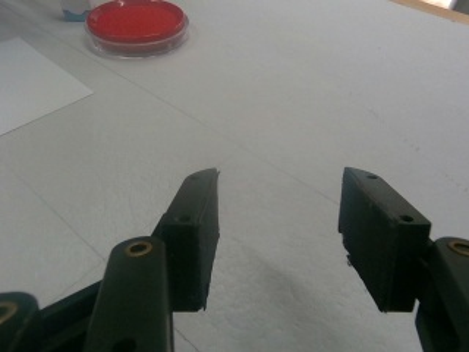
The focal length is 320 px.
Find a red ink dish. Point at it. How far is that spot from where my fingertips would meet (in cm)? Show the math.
Where the fingertips would meet: at (276, 194), depth ≈ 11.2 cm
Red ink dish: at (137, 28), depth ≈ 24.5 cm
Ahead = object depth − fingertip depth = 24.5 − 11.2 = 13.3 cm
Right of the fingertips ≈ -9.7 cm
Down from the fingertips ≈ -12.0 cm
Distance = √(ahead² + right² + down²) = √(13.3² + (-9.7)² + (-12.0)²) = 20.4 cm
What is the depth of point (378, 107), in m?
0.219
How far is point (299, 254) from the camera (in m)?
0.141
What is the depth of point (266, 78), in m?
0.233
